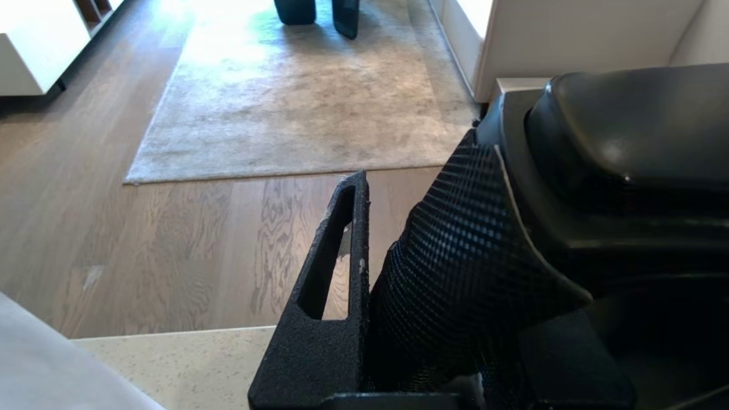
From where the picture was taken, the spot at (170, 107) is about 2.22 m away.
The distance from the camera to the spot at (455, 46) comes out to 2.21 m.
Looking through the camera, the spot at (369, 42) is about 2.68 m away.
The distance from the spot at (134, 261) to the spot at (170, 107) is 0.99 m.
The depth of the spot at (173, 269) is 1.53 m.
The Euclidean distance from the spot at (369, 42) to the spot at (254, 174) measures 1.31 m.
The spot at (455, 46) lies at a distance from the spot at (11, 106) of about 2.34 m.
